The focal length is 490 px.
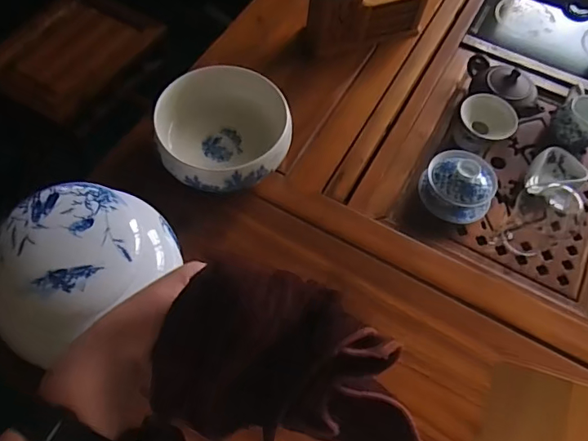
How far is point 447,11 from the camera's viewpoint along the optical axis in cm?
90.4

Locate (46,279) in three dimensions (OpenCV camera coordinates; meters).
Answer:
(-0.220, 0.052, 0.417)

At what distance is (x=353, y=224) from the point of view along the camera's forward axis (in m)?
0.682

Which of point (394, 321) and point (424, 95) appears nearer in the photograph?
point (394, 321)

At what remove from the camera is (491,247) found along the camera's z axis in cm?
72.5

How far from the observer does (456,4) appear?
0.923 meters

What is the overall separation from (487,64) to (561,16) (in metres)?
0.255

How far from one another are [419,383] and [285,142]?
345 millimetres

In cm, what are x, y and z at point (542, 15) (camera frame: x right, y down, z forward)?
(46.9, -38.9, 96.4)

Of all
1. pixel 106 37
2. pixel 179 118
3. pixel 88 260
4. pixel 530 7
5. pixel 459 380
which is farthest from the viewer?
pixel 106 37

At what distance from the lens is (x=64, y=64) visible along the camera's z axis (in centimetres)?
125.1

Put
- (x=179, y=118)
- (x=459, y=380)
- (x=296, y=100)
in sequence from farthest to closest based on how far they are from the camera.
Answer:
1. (x=296, y=100)
2. (x=179, y=118)
3. (x=459, y=380)

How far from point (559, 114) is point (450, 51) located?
21.4 cm

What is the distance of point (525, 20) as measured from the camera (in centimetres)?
96.0

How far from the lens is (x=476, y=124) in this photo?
79.3 centimetres

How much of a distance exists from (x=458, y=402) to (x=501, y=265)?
8.85 inches

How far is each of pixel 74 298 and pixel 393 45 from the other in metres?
0.673

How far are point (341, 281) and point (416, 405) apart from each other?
0.550 feet

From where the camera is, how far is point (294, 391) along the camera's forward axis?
1.090 feet

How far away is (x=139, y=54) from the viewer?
4.197ft

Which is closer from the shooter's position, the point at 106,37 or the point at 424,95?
the point at 424,95

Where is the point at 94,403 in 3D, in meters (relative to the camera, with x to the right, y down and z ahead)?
(-0.137, 0.125, 0.324)

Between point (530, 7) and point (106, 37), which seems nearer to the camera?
point (530, 7)
